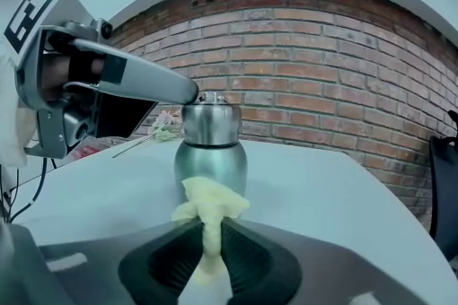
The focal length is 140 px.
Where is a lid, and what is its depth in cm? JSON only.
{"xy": [210, 121], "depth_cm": 10.4}
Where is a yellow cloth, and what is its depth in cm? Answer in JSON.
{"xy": [215, 202], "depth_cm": 10.7}
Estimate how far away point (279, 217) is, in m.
0.170
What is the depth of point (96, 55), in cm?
7.0
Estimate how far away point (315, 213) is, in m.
0.167
